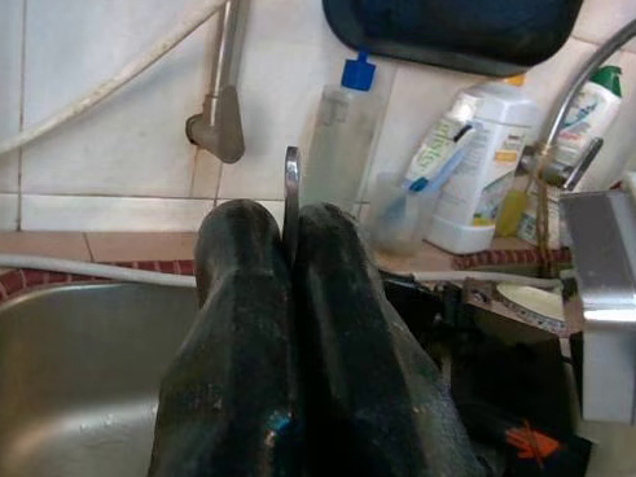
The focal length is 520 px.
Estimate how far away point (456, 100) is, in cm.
58.0
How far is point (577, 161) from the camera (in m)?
0.661
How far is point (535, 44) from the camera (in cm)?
53.1
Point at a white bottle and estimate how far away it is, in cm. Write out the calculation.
Location: (504, 117)
Edges: (441, 246), (508, 83)
Size in pixels = sqrt((508 - 441)**2 + (246 - 83)**2) = 176 px
Actual size ~ 19.9 cm
Depth = focal length * actual size / size in pixels = 520 * 19.9 / 176 = 58.8 cm
